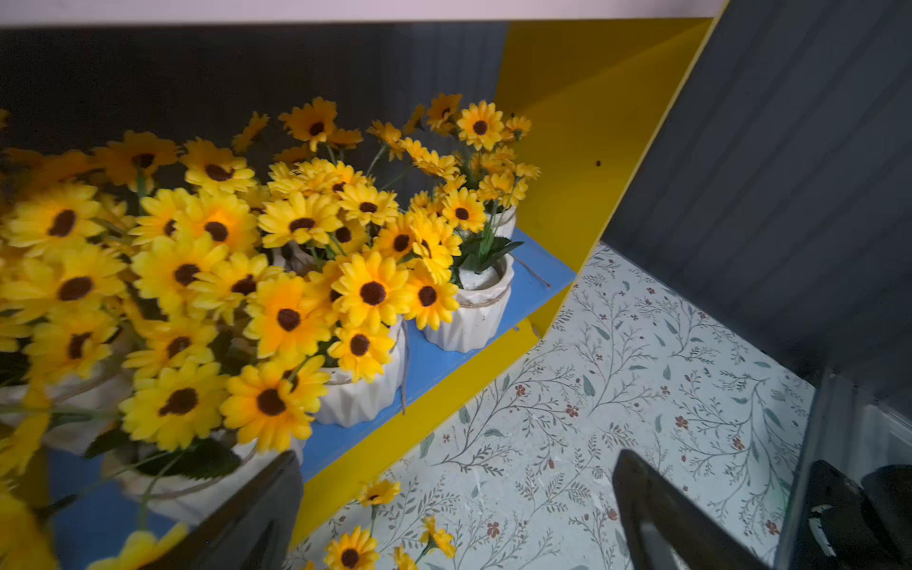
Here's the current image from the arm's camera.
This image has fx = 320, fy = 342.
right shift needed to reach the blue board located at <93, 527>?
no
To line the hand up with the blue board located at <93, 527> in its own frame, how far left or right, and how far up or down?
left by 22.7 centimeters; down by 12.9 centimeters
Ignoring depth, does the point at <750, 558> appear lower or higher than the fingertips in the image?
lower
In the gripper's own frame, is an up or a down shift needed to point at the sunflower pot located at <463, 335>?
down
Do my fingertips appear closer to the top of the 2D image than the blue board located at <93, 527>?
yes
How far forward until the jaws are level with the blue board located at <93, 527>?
5.2 centimeters
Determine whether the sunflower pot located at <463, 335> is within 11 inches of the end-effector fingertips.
yes
